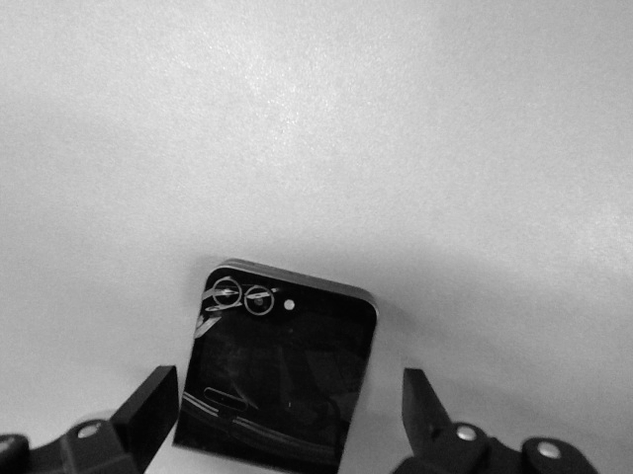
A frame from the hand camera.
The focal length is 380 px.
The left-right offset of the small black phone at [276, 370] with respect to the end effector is 7 mm to the left.
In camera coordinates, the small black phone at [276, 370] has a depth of 156 mm.
